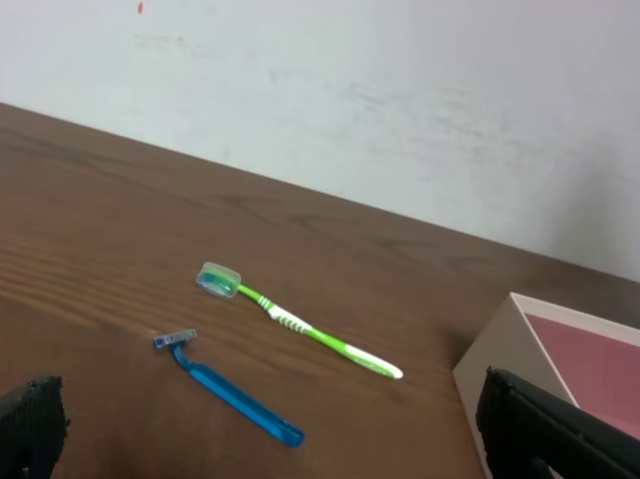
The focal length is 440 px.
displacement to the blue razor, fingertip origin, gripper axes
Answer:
That's 0.3 inches right, 6.1 inches down and 5.0 inches forward.
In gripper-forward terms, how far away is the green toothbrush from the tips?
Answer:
9.9 inches from the fingertips.
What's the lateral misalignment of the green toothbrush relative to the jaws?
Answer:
1.4 inches left, more or less.
